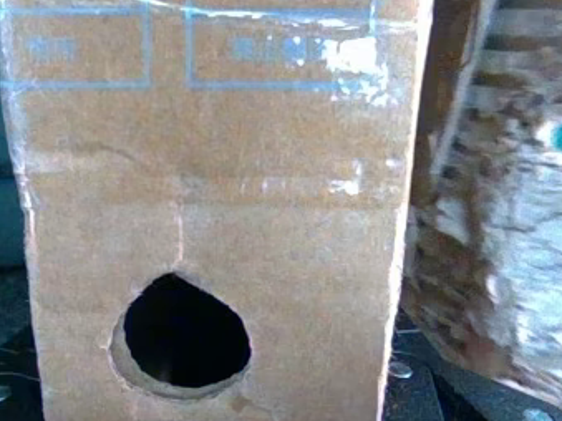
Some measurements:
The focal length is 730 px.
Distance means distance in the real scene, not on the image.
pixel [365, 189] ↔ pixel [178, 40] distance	2.9 cm.
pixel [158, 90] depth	8.7 cm.
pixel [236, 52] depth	8.6 cm.
